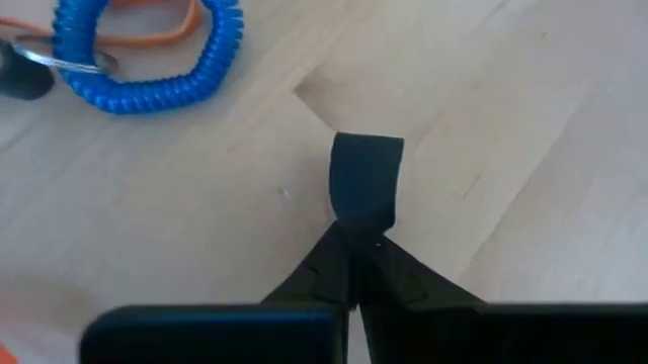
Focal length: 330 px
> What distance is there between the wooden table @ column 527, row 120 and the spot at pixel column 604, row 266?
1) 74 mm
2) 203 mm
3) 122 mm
1
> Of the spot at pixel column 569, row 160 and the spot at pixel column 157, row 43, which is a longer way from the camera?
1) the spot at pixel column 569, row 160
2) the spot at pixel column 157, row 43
1
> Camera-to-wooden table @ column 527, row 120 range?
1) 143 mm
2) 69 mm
1
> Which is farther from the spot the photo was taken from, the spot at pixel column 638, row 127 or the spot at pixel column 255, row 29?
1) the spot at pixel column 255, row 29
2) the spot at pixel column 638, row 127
2
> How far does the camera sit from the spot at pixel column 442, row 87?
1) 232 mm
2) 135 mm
2
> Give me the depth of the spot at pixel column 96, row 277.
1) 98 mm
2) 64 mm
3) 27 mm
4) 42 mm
1
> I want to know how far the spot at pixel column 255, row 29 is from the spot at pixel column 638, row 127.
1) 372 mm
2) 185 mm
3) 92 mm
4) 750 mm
2
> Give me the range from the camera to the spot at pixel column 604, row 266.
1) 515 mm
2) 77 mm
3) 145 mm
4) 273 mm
3
